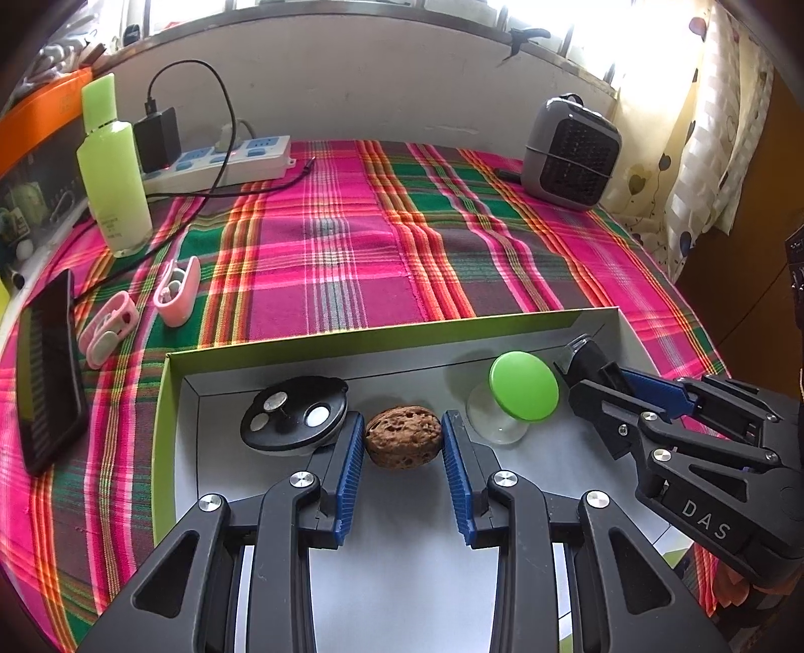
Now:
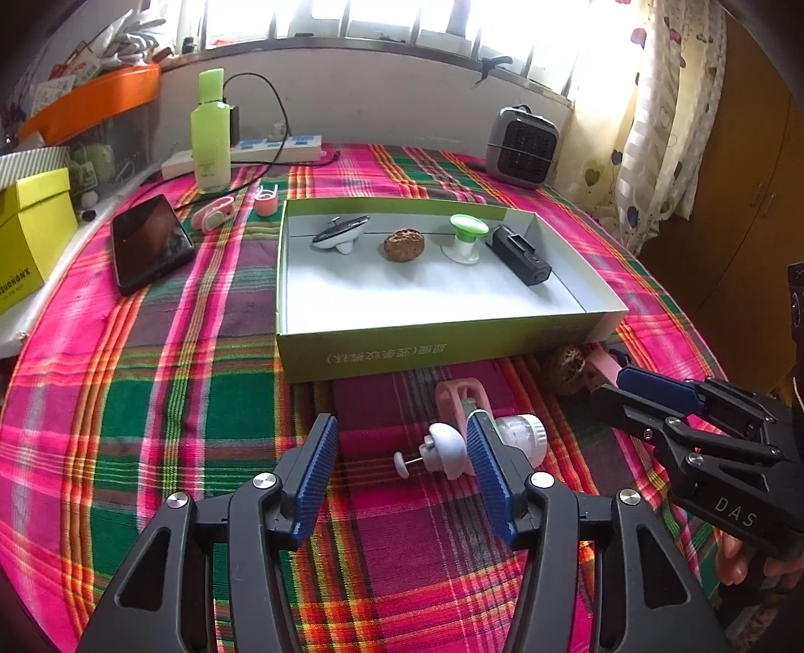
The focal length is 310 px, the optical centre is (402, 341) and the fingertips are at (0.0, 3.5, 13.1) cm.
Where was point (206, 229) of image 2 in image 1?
[95, 364]
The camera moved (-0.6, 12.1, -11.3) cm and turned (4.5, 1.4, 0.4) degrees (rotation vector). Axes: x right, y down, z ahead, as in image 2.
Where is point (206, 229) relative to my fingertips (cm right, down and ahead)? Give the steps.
Match in image 1: (95, 364)
Lens distortion: too large to triangulate
Estimated depth ≈ 21.8 cm
Right of the camera ≈ -17.0 cm
Down from the camera ≈ -9.8 cm
Offset = (right, down, depth) − fingertips = (-17.0, -9.8, 21.8) − (0.0, 3.5, 13.1) = (-17.0, -13.3, 8.7) cm
Between the fingers? no
